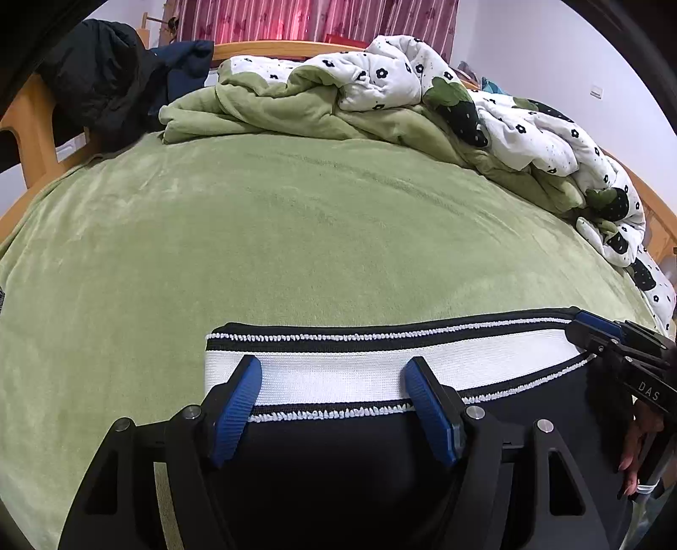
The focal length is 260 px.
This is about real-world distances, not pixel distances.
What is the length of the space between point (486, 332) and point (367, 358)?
67mm

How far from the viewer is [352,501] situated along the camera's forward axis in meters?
0.08

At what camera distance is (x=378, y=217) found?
0.28 meters

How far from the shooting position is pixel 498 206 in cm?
38.4

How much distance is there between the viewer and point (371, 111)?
46.8cm

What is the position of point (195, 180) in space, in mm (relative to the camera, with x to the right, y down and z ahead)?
(-192, -158, 299)

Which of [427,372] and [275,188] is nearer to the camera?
[427,372]

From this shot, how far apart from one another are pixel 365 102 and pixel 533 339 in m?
0.54

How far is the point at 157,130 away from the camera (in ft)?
1.57

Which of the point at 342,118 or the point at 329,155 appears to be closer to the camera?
the point at 329,155

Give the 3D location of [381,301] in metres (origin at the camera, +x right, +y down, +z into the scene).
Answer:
(0.036, 0.005, 0.196)

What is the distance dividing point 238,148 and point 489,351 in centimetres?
47.2

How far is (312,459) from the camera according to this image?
0.09 m

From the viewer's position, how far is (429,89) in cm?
43.7

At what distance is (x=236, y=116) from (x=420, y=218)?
0.44 metres

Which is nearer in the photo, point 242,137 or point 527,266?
point 527,266

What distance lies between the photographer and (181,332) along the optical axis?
0.15 meters

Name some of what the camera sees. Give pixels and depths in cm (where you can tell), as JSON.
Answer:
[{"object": "green bed cover", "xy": [295, 236], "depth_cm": 23.5}, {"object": "rumpled quilt", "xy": [444, 85], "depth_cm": 41.6}, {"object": "dark jacket", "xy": [101, 80]}]
